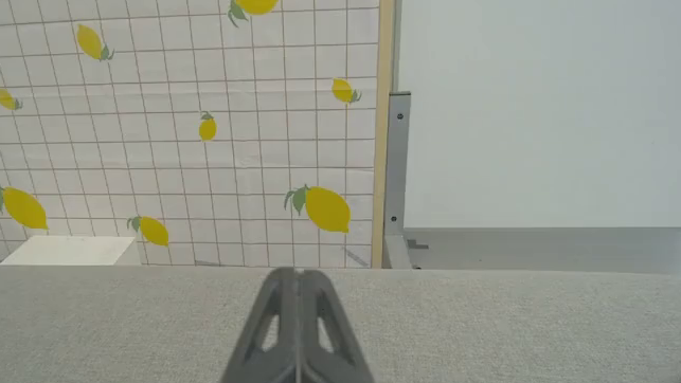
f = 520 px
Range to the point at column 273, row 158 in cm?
86.7 cm
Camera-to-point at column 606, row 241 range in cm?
109.1 cm
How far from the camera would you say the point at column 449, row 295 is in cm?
39.3 cm
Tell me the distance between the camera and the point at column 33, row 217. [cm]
92.0 cm
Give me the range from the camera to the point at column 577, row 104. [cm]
99.0 cm
